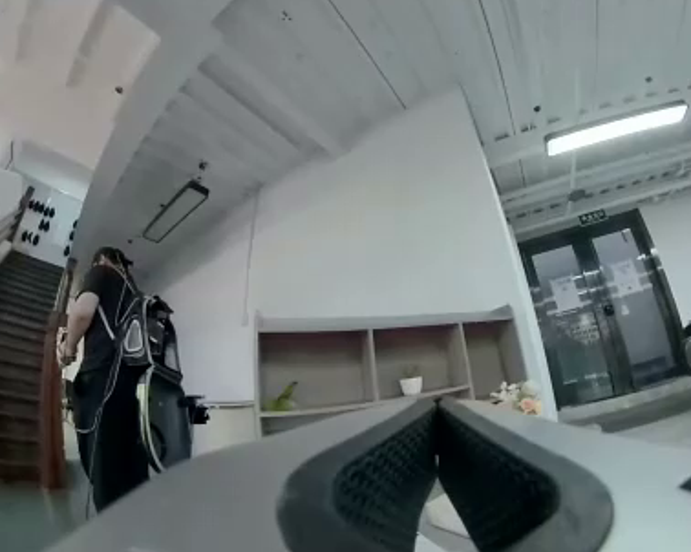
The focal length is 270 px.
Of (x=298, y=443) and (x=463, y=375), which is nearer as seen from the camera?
(x=298, y=443)

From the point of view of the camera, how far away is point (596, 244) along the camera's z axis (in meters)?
2.661

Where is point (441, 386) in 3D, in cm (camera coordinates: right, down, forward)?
(31.9, 39.5, 88.9)

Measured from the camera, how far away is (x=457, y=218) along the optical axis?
127.7 cm

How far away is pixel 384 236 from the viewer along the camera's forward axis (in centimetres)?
154.1

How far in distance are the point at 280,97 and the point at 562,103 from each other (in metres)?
2.082

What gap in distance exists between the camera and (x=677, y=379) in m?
1.609

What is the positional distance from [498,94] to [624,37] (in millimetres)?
1030

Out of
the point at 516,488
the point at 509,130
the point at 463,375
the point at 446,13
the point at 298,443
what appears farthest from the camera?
the point at 509,130

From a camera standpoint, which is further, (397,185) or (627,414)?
(627,414)

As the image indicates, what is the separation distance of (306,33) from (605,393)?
4.541 metres

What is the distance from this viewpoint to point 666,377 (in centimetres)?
174.4

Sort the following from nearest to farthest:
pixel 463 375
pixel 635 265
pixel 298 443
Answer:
pixel 298 443, pixel 463 375, pixel 635 265

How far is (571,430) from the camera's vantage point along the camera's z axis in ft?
0.197

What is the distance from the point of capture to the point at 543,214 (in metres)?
2.852

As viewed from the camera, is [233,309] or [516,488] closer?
[516,488]

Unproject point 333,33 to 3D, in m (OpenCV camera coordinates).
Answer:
(-0.160, -1.392, 1.326)

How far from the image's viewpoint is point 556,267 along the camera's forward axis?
298.4 centimetres

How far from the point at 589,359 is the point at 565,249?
1.543 metres

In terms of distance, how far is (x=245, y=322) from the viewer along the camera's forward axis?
2207 mm

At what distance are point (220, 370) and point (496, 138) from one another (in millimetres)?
3057

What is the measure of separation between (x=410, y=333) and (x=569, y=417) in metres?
3.204

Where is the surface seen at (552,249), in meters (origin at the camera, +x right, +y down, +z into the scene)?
(2.819, -0.363, 3.063)
